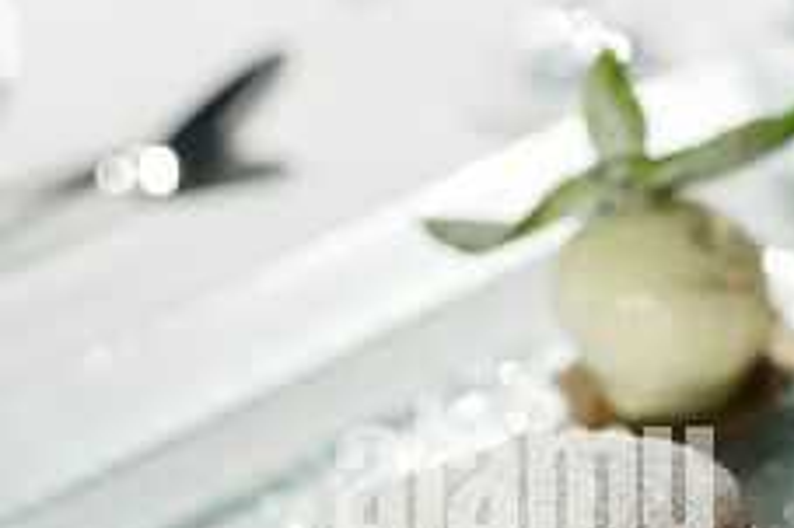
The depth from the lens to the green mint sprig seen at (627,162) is 0.55 m.
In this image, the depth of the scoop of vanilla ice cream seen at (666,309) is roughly 0.55 m.
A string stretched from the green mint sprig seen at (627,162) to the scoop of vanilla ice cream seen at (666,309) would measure 0.03 m.
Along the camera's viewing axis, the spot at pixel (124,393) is 0.61 m out.
